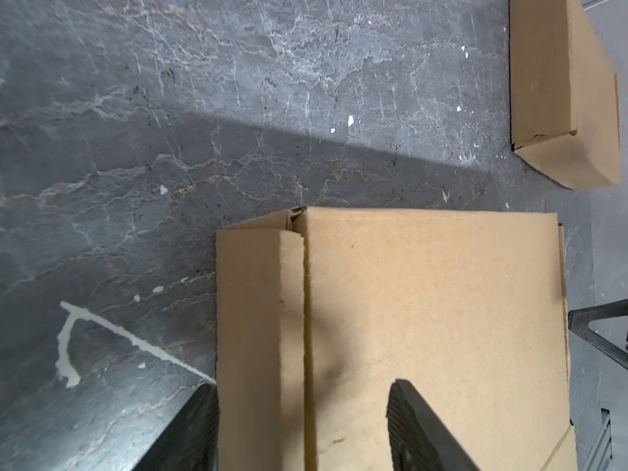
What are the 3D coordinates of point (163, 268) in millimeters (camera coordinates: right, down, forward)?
(-56, 11, 120)

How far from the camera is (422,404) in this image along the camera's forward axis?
0.276 feet

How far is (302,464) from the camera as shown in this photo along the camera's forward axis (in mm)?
97

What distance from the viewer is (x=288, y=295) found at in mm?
96

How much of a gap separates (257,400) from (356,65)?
17.2cm

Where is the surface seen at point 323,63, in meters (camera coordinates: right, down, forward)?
(0.005, -0.088, 0.172)

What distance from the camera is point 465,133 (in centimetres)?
27.8

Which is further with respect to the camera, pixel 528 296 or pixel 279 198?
pixel 528 296

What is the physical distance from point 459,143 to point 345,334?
0.222 meters

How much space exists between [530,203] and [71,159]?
0.430m

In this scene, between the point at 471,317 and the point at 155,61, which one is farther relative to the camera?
the point at 471,317

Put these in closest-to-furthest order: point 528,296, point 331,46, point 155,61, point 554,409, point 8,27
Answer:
point 8,27 → point 155,61 → point 331,46 → point 528,296 → point 554,409

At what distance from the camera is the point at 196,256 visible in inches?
5.02

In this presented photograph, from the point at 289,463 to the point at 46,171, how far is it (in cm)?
10.9

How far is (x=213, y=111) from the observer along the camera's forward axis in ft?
0.433

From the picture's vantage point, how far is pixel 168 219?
0.121 metres

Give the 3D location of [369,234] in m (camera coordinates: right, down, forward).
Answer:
(0.020, -0.001, 0.119)

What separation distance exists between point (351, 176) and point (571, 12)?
12.48 inches

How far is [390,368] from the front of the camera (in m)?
0.123

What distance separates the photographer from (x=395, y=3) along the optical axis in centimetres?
21.4

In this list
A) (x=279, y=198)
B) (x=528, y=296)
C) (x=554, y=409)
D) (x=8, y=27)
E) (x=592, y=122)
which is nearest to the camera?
(x=8, y=27)

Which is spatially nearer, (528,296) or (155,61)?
(155,61)

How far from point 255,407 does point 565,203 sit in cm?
54.5
